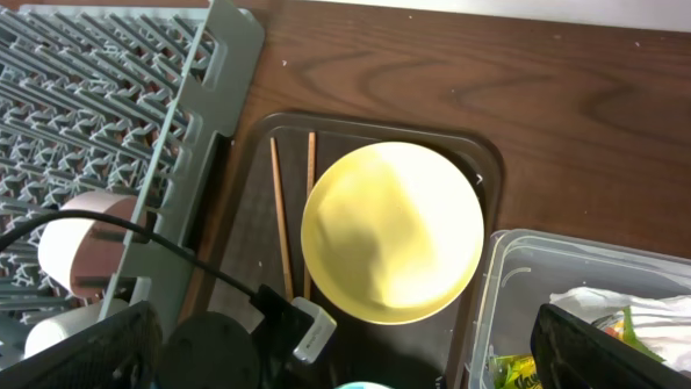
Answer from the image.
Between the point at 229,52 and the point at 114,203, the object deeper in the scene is the point at 229,52.
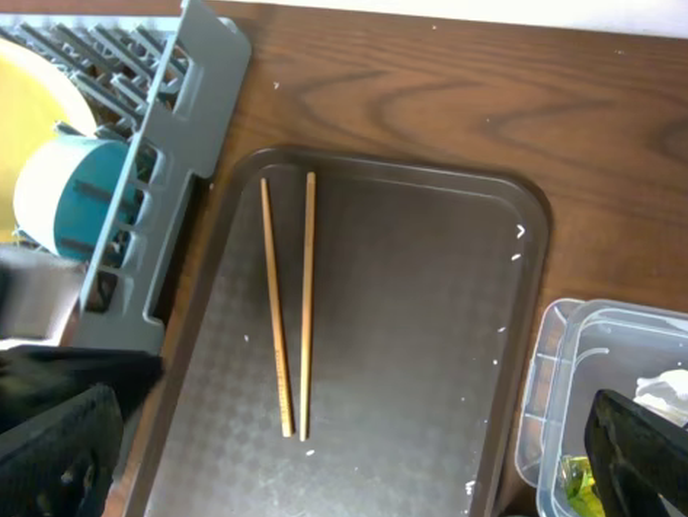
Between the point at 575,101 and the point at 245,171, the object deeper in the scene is the point at 245,171.
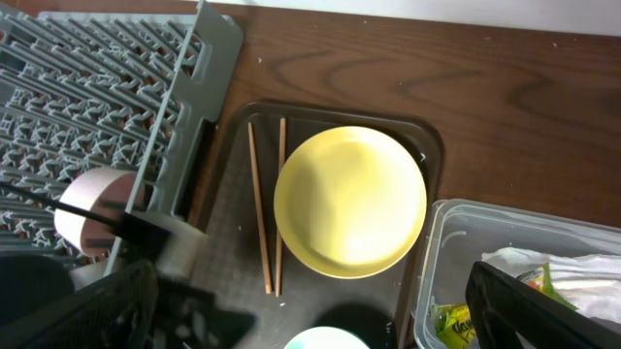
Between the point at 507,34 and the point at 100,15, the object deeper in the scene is the point at 100,15.
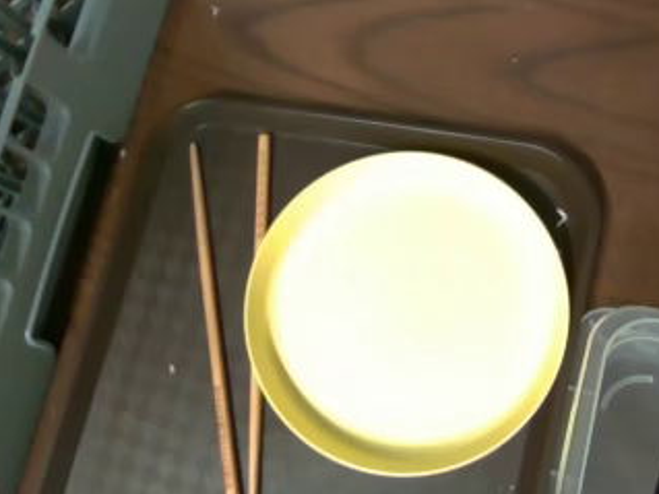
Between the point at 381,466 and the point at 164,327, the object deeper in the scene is the point at 164,327.
